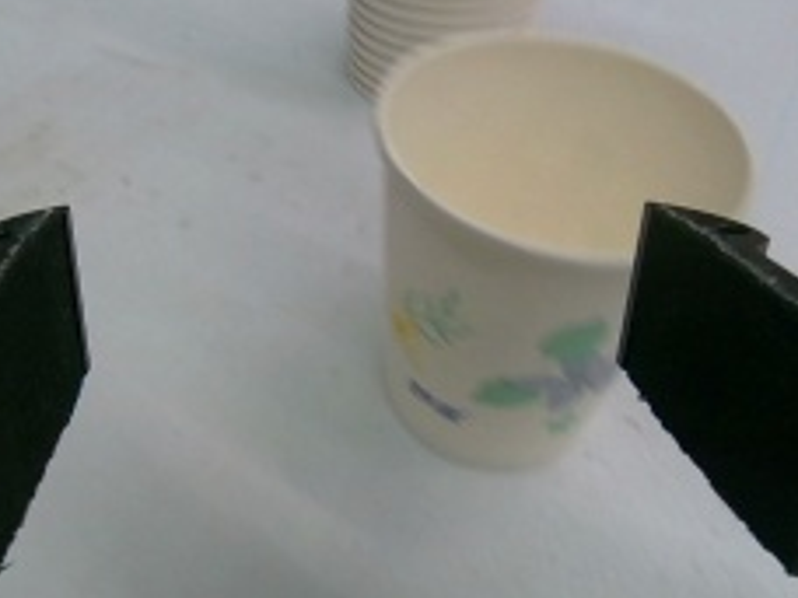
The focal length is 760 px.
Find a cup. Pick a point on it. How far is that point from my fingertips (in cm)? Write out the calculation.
Where the fingertips would meet: at (353, 337), depth ≈ 11.2 cm
Cup: at (533, 271), depth ≈ 13.2 cm
Ahead = object depth - fingertip depth = 13.2 - 11.2 = 2.0 cm
Right of the fingertips ≈ 3.3 cm
Down from the fingertips ≈ -1.0 cm
Distance = √(ahead² + right² + down²) = √(2.0² + 3.3² + (-1.0)²) = 4.0 cm
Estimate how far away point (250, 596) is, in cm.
16.2
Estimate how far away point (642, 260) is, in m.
0.106
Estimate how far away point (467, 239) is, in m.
0.134
